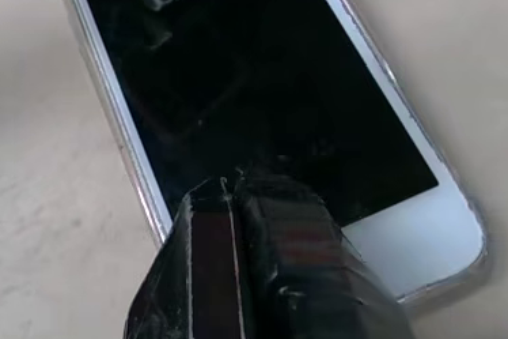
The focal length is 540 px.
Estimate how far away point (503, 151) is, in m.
0.107
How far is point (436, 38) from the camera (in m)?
0.115
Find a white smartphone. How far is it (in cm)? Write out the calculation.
Position in the image: (261, 71)
Endpoints: (134, 180), (369, 37)
Size in the image = √((369 - 134)² + (180 - 37)²) = 275 px
Physical size ≈ 5.8 cm
Depth = focal length × physical size / size in the image = 540 × 5.8 / 275 = 11.4 cm
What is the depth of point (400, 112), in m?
0.106
